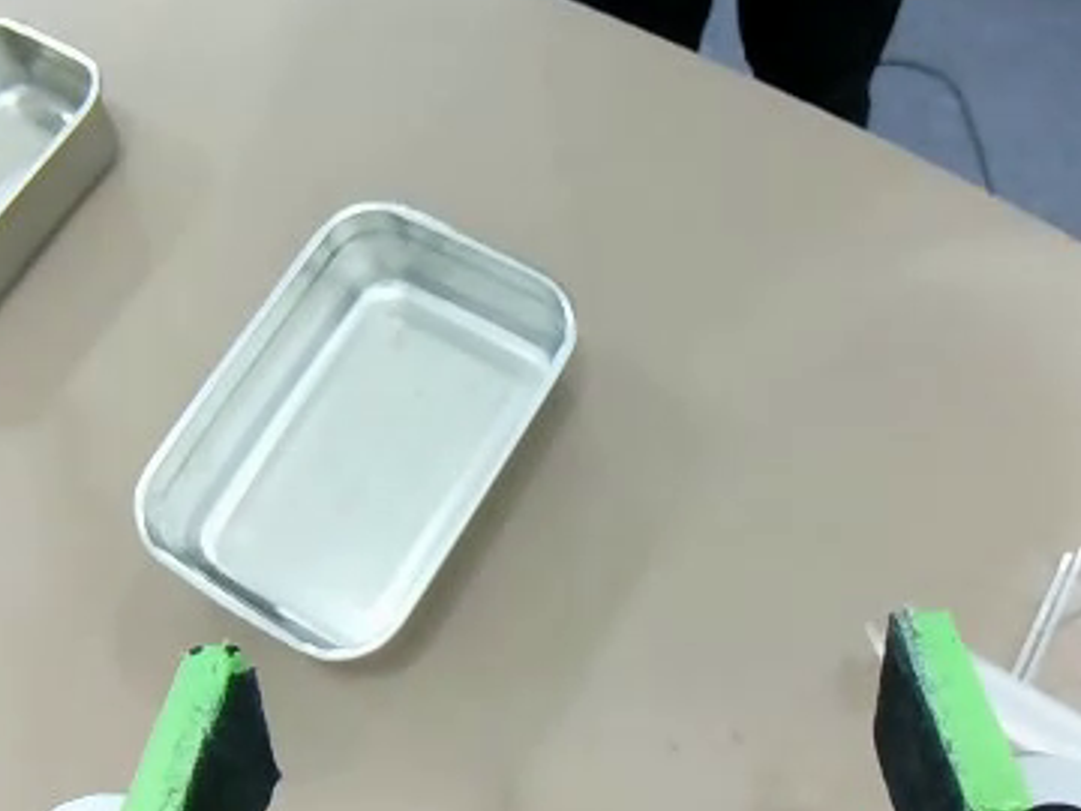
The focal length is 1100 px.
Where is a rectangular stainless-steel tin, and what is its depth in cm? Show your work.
Location: (334, 455)
Edges: (235, 609), (468, 242)
Span in the image = √((468 - 235)² + (609 - 242)²) = 435 px
Physical span ≈ 19.1 cm
Distance = focal length · physical span / span in the image = 1100 · 19.1 / 435 = 48.3 cm
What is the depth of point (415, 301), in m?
0.523
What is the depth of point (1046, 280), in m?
0.513
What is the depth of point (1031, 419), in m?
0.484
